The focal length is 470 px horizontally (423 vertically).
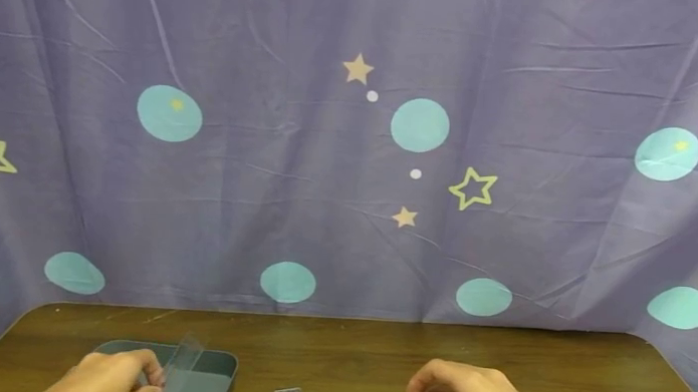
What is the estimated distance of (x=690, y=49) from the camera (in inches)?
21.22

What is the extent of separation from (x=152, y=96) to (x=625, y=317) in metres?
0.767

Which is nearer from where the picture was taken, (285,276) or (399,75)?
(399,75)

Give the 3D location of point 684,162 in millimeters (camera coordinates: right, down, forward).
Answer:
(417, -46, 575)

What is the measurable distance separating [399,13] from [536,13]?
0.479 feet

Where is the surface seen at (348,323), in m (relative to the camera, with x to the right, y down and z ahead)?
(-0.001, 0.229, 0.739)

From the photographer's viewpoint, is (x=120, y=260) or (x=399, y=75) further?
(x=120, y=260)

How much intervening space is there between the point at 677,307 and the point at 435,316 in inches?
14.67

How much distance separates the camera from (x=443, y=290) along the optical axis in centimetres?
71.5

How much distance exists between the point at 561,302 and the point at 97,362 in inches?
24.71

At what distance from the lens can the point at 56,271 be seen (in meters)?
0.708

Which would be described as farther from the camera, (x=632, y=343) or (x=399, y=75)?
(x=632, y=343)

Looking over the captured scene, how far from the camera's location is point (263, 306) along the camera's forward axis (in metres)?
0.742

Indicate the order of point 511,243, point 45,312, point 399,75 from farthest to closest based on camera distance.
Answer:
point 45,312 > point 511,243 > point 399,75

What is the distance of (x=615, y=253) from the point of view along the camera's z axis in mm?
645

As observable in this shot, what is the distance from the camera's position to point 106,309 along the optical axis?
0.733 m

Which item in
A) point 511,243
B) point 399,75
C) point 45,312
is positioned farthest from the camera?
point 45,312

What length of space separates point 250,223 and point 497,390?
42.5 centimetres

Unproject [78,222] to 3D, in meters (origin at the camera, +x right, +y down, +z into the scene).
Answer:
(-0.368, 0.041, 0.661)

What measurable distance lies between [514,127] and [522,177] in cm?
7.9

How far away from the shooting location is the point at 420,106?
58.1cm

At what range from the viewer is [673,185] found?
586mm

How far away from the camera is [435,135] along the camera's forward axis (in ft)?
1.952
